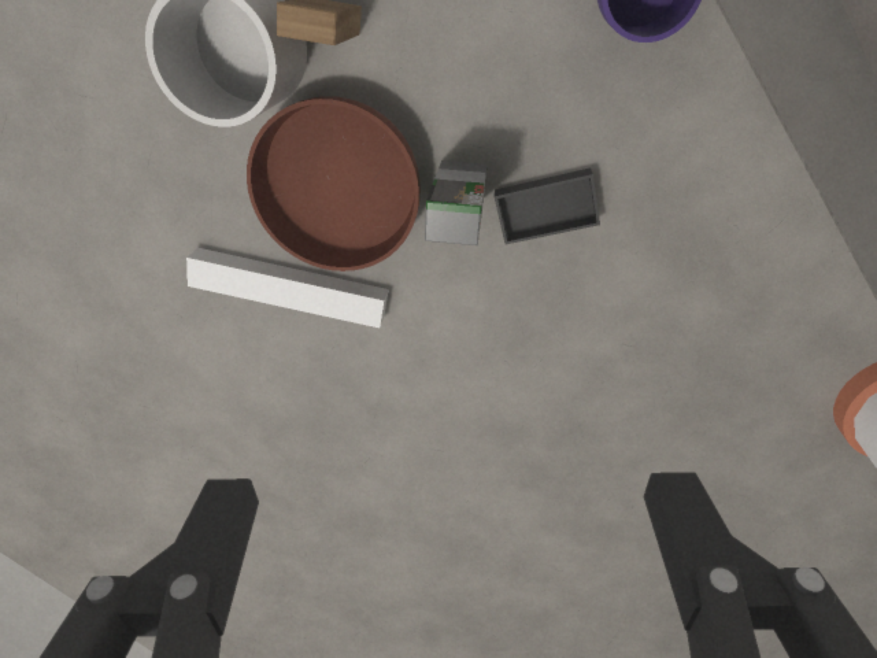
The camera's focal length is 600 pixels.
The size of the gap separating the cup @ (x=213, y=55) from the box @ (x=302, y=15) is 0.5 cm.
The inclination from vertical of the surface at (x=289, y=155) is 90 deg.
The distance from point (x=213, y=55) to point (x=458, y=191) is 18.5 cm.
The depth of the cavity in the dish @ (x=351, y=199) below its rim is 2.3 cm.
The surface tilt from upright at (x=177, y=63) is 0 deg.
